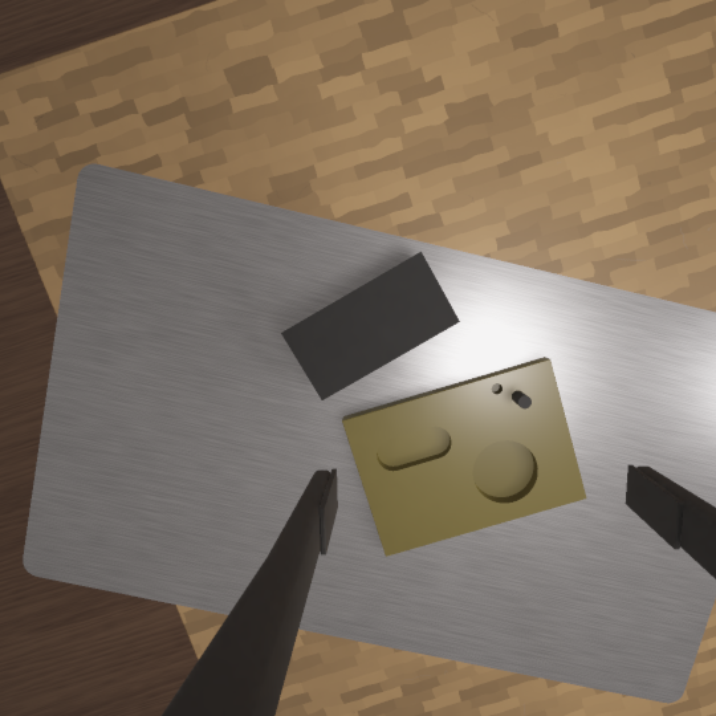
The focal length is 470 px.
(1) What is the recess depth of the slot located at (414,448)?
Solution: 11 millimeters
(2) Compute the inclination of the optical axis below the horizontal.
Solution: 82°
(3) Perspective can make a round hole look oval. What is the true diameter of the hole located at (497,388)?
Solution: 9 millimeters
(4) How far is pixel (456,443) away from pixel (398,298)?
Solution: 128 millimeters
